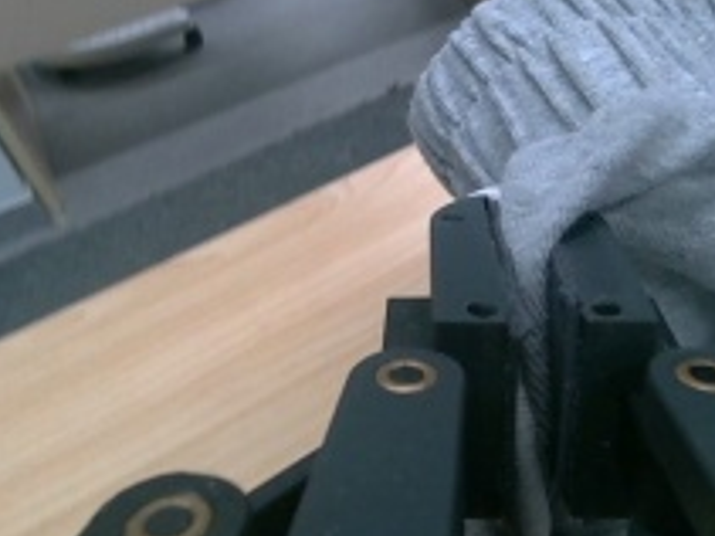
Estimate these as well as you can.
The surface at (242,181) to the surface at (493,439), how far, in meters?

It comes to 1.473 m.

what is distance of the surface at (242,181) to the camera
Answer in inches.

59.9 in.

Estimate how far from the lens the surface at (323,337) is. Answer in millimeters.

406 mm, roughly.

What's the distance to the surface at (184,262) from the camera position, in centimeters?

47.1 cm, roughly.

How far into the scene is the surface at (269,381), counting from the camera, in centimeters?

Close to 39.3 cm.

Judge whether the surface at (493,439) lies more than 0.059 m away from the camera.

Yes.

